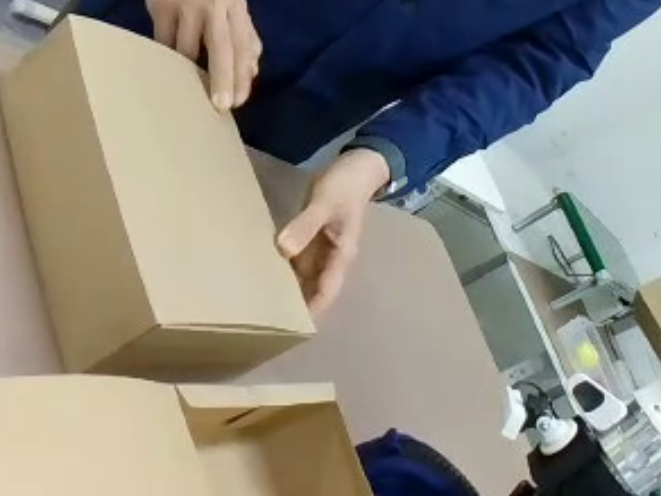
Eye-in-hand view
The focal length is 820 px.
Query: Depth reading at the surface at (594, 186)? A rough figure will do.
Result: It's roughly 355 centimetres from the lens.
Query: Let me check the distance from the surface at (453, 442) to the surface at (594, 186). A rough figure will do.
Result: Roughly 283 centimetres.
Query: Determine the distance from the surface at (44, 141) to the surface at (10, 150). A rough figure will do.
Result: Estimated: 4 centimetres.
